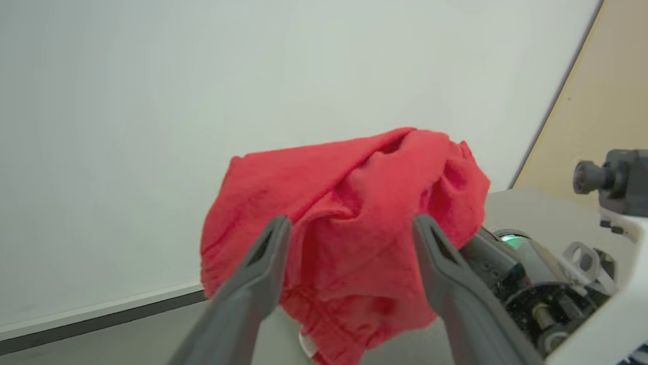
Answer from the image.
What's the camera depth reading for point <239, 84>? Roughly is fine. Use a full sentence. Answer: Point <239, 84> lies at roughly 24 inches from the camera.
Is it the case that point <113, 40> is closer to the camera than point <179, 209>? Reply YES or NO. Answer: YES.
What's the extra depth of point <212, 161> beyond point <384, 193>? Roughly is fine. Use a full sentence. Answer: Measured from the camera, point <212, 161> sits behind point <384, 193> by 20 inches.
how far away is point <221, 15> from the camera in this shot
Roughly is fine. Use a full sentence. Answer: Relative to the camera, point <221, 15> sits at a depth of 21 inches.
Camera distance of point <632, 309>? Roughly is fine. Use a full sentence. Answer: Along the camera's viewing axis, point <632, 309> is 4 inches out.
